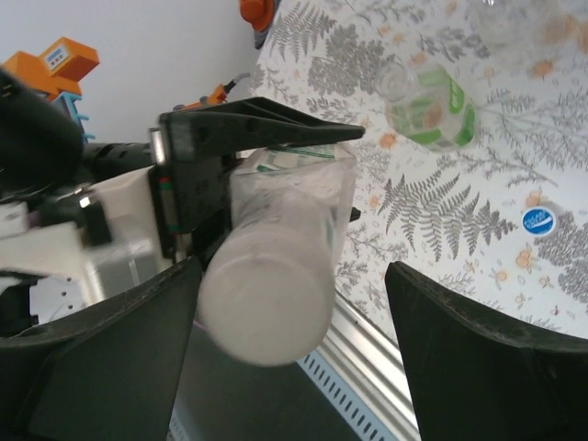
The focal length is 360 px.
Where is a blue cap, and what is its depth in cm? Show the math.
Pixel: (537, 221)
Endpoints: (539, 207), (539, 236)
Size in pixels = 236 - 207 = 29 px
True size ≈ 2.9 cm
Distance from the camera = focal length · true size / size in pixels = 360 · 2.9 / 29 = 36.0 cm
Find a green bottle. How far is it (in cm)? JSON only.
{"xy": [431, 109], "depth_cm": 31.4}
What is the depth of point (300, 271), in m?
0.099
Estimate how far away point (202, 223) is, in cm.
21.6
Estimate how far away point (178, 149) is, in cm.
17.0
